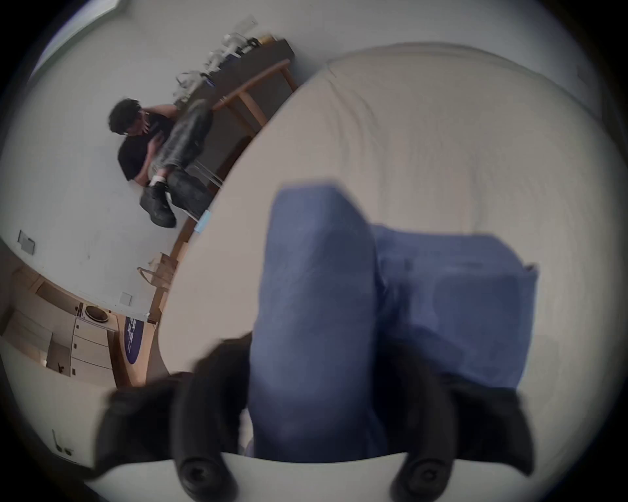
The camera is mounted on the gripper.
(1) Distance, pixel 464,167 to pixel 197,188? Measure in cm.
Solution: It's about 88 centimetres.
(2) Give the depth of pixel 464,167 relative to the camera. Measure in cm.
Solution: Depth: 17 centimetres.
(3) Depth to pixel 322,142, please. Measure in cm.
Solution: It's roughly 29 centimetres from the lens.
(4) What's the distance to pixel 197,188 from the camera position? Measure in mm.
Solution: Roughly 673 millimetres from the viewpoint.
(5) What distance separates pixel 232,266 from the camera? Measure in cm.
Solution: Close to 25 centimetres.
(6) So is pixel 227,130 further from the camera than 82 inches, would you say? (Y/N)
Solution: N
